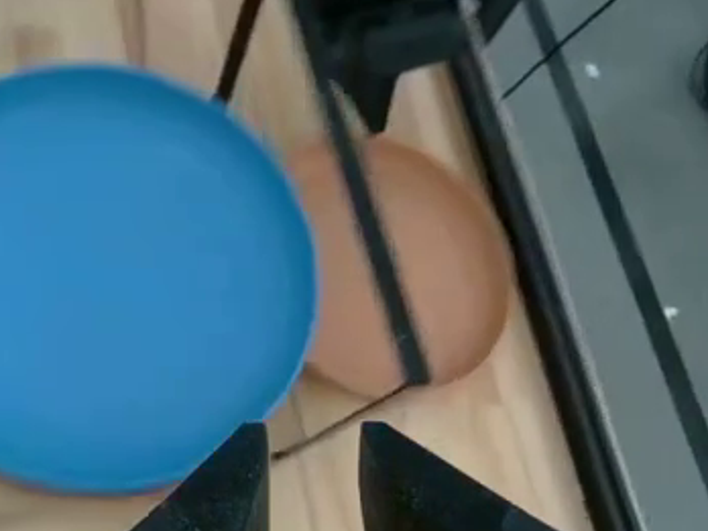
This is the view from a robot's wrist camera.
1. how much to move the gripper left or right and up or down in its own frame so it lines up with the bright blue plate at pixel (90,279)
89 millimetres left, 30 millimetres down
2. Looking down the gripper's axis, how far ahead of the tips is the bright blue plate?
202 millimetres
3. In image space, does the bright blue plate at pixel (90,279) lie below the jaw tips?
no
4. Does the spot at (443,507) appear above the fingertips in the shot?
no
